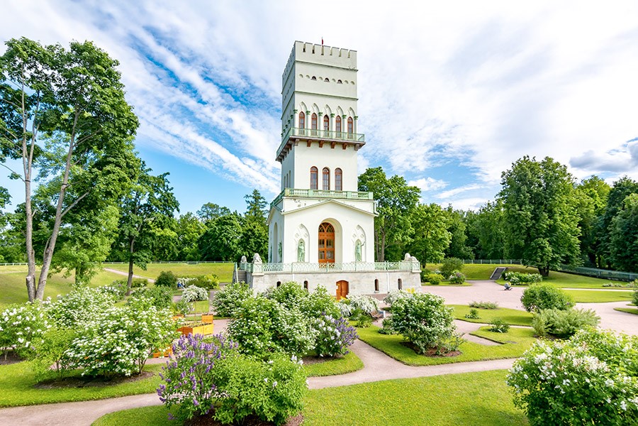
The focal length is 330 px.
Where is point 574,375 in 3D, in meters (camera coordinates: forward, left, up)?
(5.29, -4.15, -2.64)

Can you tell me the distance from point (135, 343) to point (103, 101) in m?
15.3

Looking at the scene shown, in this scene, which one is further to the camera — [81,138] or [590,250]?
[590,250]

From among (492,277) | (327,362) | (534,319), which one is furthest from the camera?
(492,277)

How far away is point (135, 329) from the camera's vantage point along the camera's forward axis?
881 centimetres

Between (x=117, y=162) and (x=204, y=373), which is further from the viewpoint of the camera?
(x=117, y=162)

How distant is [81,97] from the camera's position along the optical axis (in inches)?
727

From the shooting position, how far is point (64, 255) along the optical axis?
74.9 feet

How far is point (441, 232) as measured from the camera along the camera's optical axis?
40.9 m

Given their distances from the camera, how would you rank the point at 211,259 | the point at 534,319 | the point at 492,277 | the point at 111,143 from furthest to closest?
the point at 211,259, the point at 492,277, the point at 111,143, the point at 534,319

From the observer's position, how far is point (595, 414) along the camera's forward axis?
16.6 feet

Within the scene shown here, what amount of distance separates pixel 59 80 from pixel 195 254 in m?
44.3

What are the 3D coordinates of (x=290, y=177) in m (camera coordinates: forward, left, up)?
(30.69, 2.71, 3.38)

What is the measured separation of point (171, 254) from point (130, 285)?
30.5 m

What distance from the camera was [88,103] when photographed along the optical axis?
18641 mm

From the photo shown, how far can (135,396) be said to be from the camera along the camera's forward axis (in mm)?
8250

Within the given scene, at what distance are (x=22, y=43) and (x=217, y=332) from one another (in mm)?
17370

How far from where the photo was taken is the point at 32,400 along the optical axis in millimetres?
7793

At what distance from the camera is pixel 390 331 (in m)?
14.5

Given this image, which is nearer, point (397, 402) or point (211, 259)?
point (397, 402)

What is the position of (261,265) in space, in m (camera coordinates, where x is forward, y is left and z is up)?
(24.05, 4.27, -3.90)

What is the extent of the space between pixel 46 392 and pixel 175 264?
4475cm

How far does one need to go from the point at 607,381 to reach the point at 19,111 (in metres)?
25.0
